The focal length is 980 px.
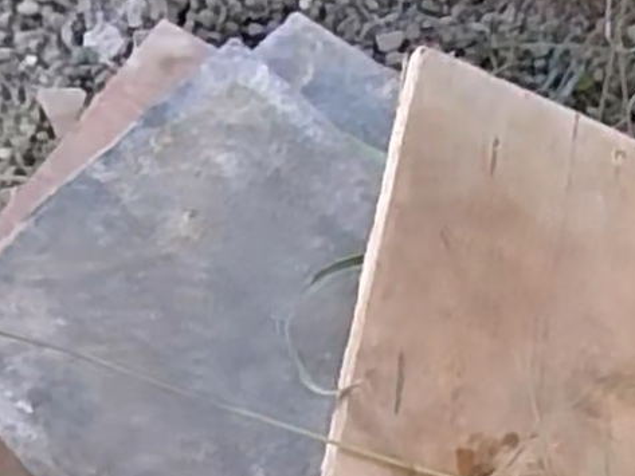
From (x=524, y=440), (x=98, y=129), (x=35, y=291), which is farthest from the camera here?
(x=98, y=129)

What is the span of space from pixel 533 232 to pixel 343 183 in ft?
0.361

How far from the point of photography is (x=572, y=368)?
50.4cm

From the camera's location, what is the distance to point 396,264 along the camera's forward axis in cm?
47.5

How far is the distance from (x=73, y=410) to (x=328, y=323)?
138 millimetres

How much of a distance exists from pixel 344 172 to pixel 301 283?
0.070 metres

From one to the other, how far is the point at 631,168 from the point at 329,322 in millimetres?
193

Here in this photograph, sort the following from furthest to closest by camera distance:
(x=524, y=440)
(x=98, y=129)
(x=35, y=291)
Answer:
1. (x=98, y=129)
2. (x=35, y=291)
3. (x=524, y=440)

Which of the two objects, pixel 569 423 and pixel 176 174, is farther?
pixel 176 174

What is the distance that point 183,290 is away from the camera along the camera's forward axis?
1.747ft

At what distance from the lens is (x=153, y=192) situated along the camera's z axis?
21.73 inches

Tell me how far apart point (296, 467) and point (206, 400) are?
60 millimetres

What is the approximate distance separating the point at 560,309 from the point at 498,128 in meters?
0.101

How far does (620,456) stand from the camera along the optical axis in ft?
1.650

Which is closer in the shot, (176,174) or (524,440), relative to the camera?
(524,440)

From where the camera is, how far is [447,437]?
1.526 feet

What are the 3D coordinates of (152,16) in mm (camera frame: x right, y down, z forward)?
(-107, -144, 656)

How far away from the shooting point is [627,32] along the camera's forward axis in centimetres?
65.3

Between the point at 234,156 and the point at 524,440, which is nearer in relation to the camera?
the point at 524,440

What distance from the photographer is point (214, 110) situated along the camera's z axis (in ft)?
1.880

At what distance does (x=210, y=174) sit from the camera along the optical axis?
1.828 ft

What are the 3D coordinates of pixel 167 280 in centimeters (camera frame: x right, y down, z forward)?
(-8.1, 2.3, 53.5)

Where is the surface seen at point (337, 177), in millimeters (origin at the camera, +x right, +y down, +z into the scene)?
(11, -34, 553)
